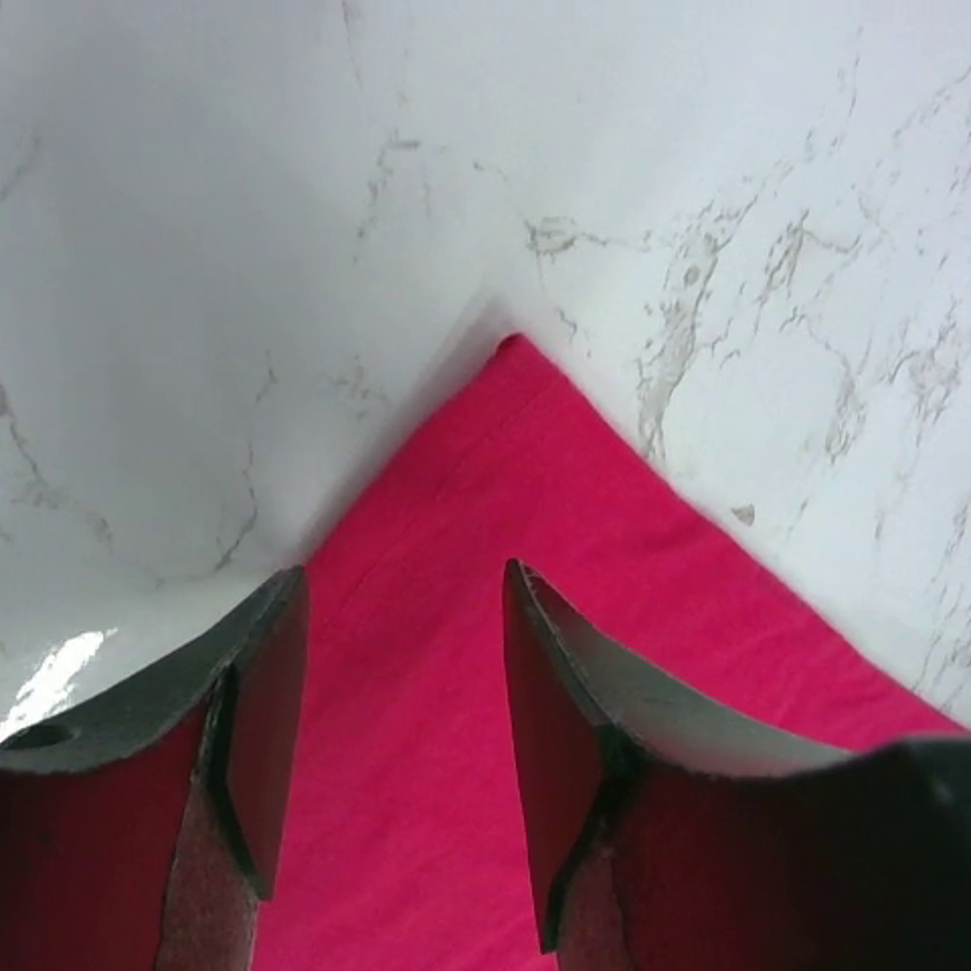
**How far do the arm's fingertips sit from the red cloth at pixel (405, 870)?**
Roughly 0.099 meters.

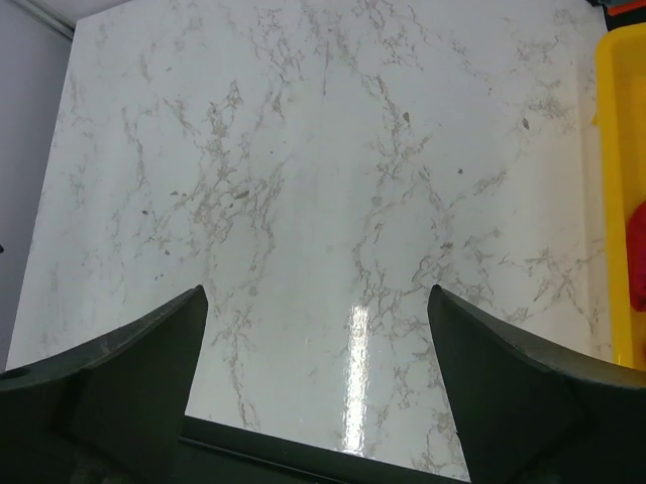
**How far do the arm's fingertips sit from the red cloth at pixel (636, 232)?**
Roughly 0.330 meters.

